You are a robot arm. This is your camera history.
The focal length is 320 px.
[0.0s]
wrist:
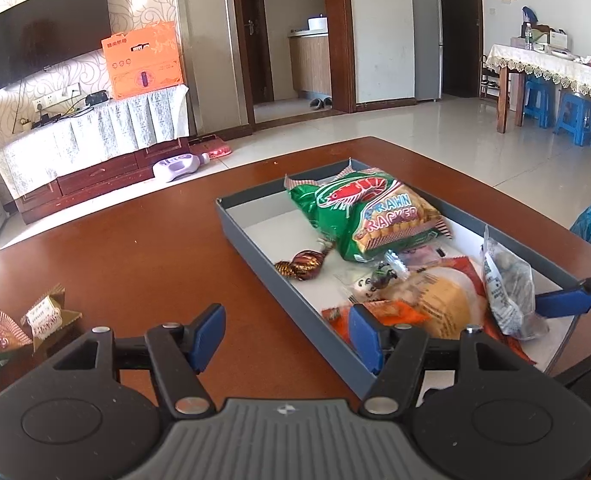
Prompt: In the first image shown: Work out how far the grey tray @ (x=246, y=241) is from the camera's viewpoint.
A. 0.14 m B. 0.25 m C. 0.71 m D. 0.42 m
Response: B. 0.25 m

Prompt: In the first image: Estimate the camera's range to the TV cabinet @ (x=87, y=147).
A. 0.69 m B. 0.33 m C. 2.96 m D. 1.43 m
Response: D. 1.43 m

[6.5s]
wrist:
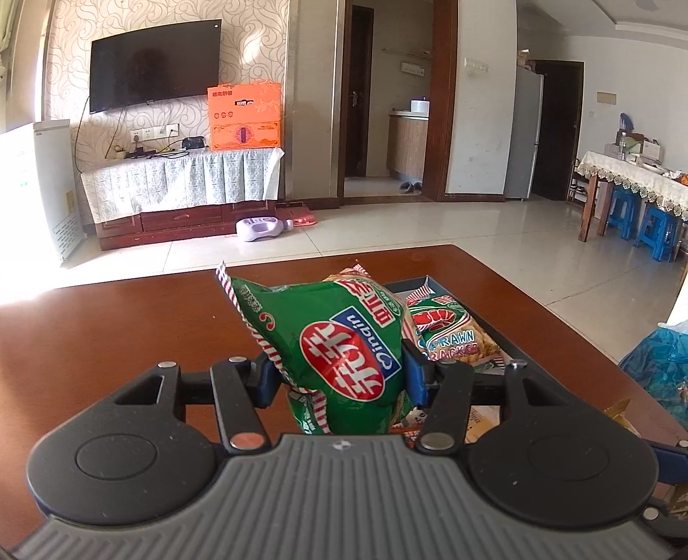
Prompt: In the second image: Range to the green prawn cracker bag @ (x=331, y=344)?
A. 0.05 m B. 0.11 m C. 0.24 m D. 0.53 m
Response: B. 0.11 m

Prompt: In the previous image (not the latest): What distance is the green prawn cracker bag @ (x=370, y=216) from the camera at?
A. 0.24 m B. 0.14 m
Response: A. 0.24 m

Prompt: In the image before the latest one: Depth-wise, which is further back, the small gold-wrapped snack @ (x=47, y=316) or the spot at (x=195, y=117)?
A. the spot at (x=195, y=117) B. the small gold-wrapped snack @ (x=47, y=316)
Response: A. the spot at (x=195, y=117)

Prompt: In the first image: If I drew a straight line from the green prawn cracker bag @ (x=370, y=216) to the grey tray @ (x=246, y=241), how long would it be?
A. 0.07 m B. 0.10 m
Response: B. 0.10 m

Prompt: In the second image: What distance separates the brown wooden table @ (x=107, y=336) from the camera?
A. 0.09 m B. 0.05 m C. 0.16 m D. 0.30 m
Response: D. 0.30 m

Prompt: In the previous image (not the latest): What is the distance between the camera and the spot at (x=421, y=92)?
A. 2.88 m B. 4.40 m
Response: A. 2.88 m

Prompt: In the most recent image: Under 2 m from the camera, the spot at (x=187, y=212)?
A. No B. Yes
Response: B. Yes

